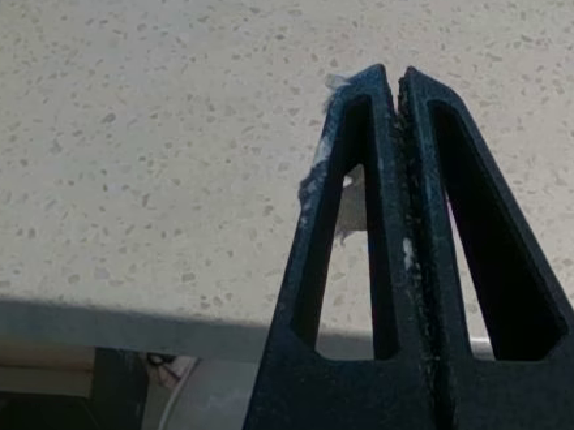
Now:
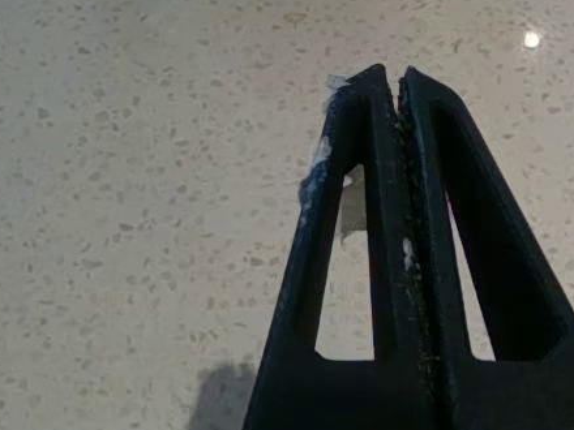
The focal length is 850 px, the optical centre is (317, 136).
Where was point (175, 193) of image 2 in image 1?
[569, 25]
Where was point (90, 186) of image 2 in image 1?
[497, 2]
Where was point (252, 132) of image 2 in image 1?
out of view
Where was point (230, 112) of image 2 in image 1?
out of view
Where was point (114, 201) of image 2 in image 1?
[516, 17]
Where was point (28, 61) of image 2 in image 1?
out of view
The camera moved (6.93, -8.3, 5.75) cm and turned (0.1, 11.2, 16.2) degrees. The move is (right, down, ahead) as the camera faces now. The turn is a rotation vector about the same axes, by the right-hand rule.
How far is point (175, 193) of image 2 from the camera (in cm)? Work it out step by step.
Match in image 1: (569, 25)
Lens distortion: small
Corrected for the turn = (569, 25) rotated by (-0.1, -11.2, -16.2) degrees = (359, -11)
Disparity in y = -11 - 193 = -204 px
Pixels from centre = -11 - 136 = -147 px
Depth = (focal length * move down - pixels from centre * move ahead) / disparity = (850 * (-8.3) - (-147) * 5.75) / (-204) = (-7055 - (-845.25)) / (-204) = -6209.75 / (-204) = 30.4 cm
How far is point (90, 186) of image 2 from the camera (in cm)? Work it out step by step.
Match in image 1: (497, 2)
Lens distortion: small
Corrected for the turn = (497, 2) rotated by (-0.1, -11.2, -16.2) degrees = (287, -15)
Disparity in y = -15 - 186 = -201 px
Pixels from centre = -15 - 136 = -151 px
Depth = (focal length * move down - pixels from centre * move ahead) / disparity = (850 * (-8.3) - (-151) * 5.75) / (-201) = (-7055 - (-868.25)) / (-201) = -6186.75 / (-201) = 30.8 cm
